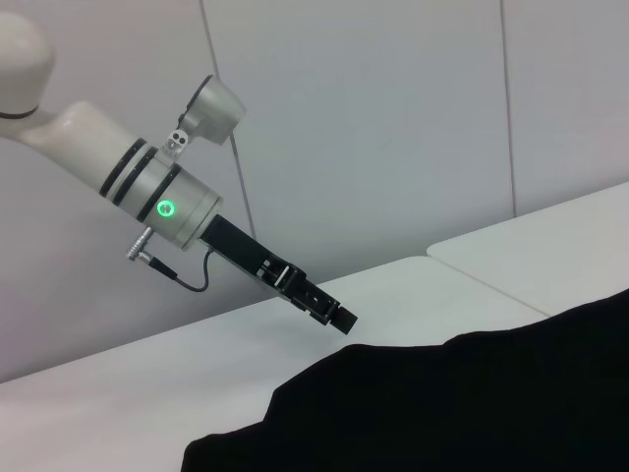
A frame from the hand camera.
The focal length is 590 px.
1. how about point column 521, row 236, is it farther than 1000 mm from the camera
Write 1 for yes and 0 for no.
0
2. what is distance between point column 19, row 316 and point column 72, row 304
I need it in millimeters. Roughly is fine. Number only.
62
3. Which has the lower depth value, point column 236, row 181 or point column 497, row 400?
point column 497, row 400
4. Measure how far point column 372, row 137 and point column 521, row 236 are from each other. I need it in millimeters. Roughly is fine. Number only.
246
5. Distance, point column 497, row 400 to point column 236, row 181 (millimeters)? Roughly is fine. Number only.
442
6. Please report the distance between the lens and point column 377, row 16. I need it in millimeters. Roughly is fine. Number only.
763
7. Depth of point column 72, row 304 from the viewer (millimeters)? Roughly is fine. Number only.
760
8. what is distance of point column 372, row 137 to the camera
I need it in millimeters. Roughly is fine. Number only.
815
